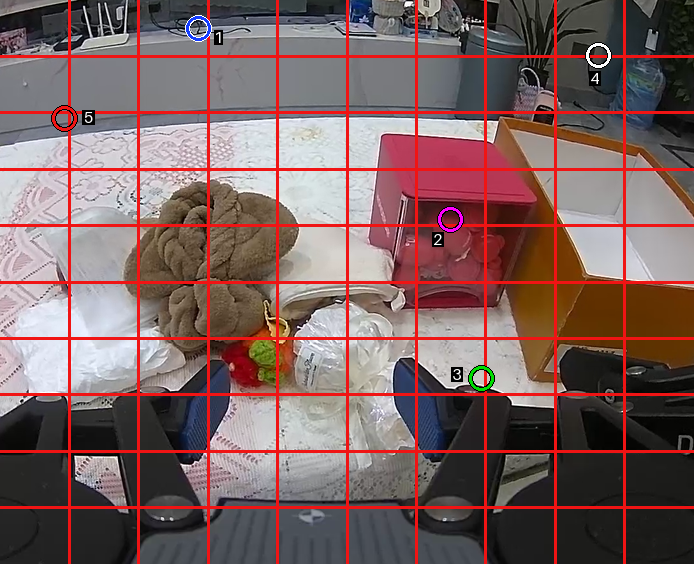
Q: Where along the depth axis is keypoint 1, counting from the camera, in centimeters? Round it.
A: 166 centimeters
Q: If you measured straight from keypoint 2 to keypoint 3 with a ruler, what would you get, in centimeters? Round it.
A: 13 centimeters
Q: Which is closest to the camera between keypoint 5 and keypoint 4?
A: keypoint 5
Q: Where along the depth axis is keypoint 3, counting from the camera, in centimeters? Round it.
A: 37 centimeters
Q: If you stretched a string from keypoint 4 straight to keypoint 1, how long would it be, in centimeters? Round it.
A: 210 centimeters
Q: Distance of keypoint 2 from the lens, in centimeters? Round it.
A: 38 centimeters
